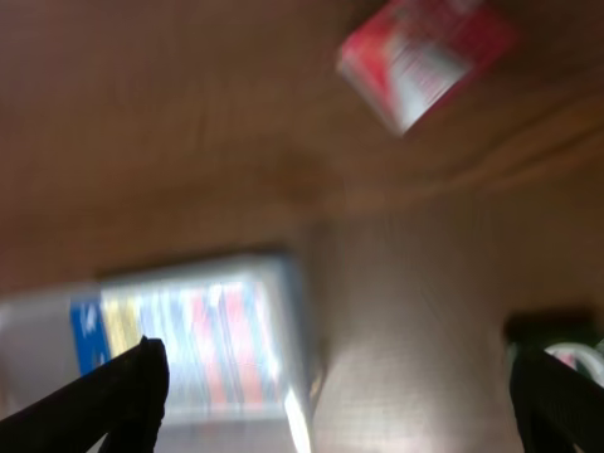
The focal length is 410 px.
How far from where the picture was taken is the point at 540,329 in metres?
0.269

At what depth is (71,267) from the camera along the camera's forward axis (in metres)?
0.358

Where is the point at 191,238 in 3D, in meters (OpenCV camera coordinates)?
(-0.085, 0.009, 0.327)

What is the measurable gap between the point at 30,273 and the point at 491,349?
0.379 metres

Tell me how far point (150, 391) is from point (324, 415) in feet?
0.840

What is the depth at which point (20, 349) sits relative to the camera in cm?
37.9

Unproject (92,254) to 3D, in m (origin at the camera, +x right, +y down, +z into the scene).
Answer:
(-0.171, 0.023, 0.351)

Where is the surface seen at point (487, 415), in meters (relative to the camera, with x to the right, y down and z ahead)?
(0.135, 0.138, 0.285)

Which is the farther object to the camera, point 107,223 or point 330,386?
point 107,223

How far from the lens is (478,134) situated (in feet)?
0.874

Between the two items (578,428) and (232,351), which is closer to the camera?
(578,428)

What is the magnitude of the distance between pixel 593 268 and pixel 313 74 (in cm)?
23.4

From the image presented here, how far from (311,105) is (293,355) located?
0.185 metres

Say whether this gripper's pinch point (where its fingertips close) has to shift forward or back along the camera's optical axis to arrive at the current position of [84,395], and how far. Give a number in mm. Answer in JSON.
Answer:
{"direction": "back", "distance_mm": 25}

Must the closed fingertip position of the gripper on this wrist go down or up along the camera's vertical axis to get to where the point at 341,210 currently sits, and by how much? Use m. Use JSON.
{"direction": "up", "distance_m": 0.046}

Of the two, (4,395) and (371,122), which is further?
(4,395)

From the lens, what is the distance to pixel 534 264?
0.873 ft

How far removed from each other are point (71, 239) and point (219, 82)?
18.2 centimetres

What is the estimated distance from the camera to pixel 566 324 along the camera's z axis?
0.265 metres

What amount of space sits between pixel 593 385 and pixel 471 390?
247 millimetres

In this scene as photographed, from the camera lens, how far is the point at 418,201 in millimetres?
281

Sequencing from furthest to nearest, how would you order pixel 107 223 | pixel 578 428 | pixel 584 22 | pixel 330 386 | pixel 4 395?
pixel 4 395 → pixel 107 223 → pixel 330 386 → pixel 584 22 → pixel 578 428

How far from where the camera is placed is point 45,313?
1.211 ft

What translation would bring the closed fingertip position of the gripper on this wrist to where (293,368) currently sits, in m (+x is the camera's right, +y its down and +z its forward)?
(-0.014, 0.073, 0.217)

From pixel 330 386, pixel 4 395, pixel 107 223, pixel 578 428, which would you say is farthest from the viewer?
pixel 4 395

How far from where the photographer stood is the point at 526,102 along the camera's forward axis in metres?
0.257

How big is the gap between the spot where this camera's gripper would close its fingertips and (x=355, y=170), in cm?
21.2
